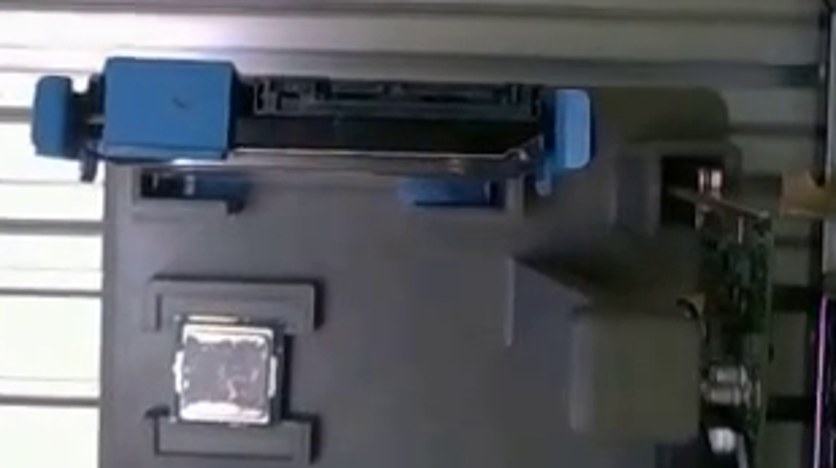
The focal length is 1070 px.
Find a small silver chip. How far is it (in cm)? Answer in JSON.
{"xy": [225, 361], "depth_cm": 35.9}
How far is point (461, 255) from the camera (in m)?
0.37
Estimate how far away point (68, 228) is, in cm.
37.8
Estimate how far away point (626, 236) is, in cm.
37.1
